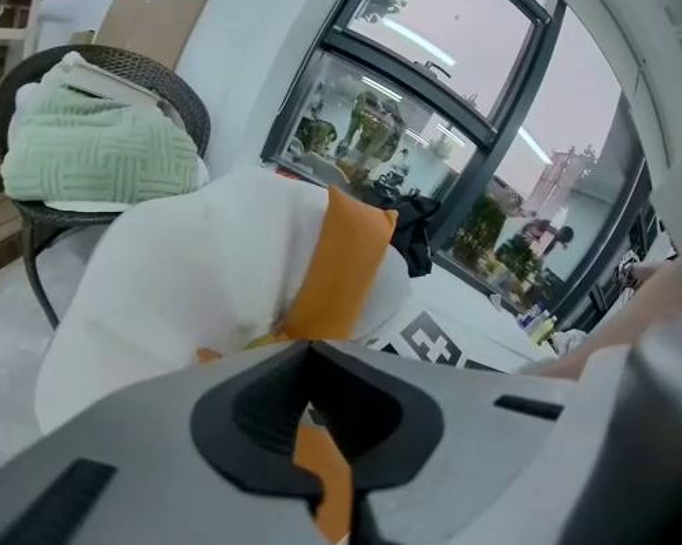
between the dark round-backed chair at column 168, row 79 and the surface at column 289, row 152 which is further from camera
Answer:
surface at column 289, row 152
